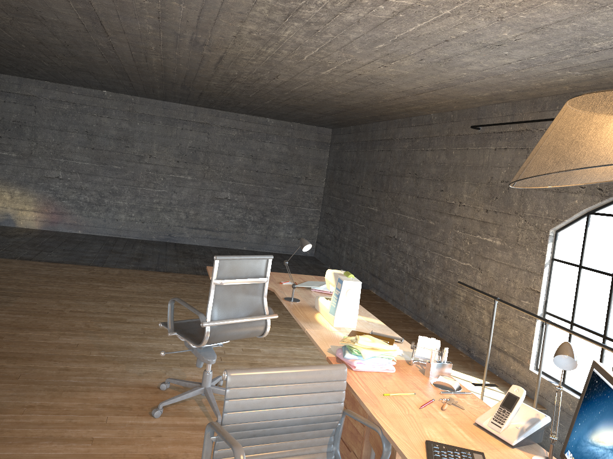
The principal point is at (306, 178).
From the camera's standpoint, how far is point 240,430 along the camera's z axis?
5.96 feet

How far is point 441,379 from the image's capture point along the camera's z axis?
2284 millimetres

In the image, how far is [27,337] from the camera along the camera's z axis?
4081 mm

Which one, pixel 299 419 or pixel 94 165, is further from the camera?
pixel 94 165

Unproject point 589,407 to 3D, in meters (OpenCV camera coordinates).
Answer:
(0.81, 0.66, 1.51)

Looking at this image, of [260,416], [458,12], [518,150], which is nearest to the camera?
[260,416]

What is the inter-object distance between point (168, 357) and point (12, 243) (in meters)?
4.99

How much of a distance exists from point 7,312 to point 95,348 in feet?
3.62

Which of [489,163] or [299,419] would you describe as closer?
[299,419]

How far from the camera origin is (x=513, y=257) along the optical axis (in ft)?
15.5

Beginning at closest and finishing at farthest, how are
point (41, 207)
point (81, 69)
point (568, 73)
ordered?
point (568, 73) → point (81, 69) → point (41, 207)

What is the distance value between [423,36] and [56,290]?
4.44 meters

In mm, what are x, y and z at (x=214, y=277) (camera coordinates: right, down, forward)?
(-537, 575, 3069)

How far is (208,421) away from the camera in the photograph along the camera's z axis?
3169 mm

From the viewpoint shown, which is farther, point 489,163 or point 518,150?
point 489,163

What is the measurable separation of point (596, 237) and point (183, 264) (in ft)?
59.6

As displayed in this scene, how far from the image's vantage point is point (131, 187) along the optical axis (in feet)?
31.8

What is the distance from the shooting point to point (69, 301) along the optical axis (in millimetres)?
5143

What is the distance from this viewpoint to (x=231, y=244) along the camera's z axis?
10194 mm

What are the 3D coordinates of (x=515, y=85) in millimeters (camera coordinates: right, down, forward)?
(1720, -762, 4344)

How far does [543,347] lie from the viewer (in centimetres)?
341

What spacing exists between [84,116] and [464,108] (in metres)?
6.75

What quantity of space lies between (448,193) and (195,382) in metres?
3.64
